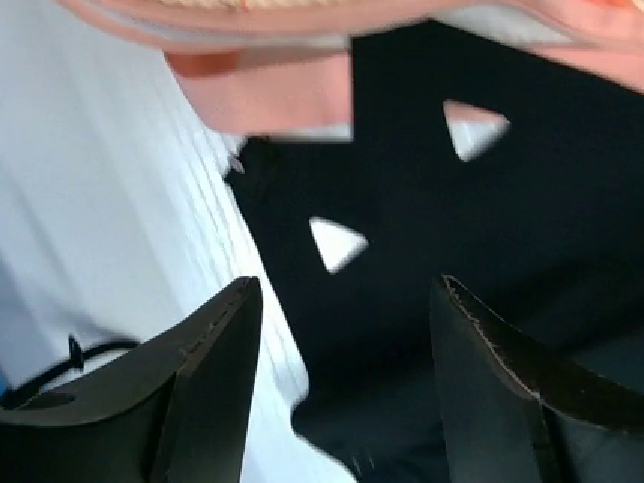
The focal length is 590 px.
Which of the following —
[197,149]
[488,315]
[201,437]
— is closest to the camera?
[201,437]

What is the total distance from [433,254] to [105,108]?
0.362 feet

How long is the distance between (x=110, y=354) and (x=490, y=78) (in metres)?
0.159

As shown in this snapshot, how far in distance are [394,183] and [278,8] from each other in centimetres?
6.3

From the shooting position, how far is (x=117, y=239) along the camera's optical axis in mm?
197

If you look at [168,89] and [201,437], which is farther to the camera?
[168,89]

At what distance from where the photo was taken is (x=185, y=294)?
0.665 feet

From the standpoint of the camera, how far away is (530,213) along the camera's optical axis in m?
0.173

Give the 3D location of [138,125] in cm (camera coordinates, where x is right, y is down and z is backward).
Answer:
(-5.6, -3.6, -17.9)

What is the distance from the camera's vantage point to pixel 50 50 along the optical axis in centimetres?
17.4

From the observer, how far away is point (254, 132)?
16.9cm

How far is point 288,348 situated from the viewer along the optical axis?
20.6 cm

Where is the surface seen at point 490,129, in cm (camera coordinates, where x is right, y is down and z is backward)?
(4.8, -3.2, -16.4)

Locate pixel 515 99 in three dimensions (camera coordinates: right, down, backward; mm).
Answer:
(54, -39, -159)

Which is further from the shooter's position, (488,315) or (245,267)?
(245,267)

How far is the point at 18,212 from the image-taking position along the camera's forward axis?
0.652 ft

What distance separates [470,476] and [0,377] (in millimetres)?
193

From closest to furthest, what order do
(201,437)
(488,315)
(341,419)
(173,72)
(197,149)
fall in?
(201,437)
(488,315)
(173,72)
(197,149)
(341,419)

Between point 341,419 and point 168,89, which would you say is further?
point 341,419

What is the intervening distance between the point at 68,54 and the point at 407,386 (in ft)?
0.491

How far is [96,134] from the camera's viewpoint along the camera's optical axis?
18.3cm

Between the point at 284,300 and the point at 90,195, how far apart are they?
2.83 inches

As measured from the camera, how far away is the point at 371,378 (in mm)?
203
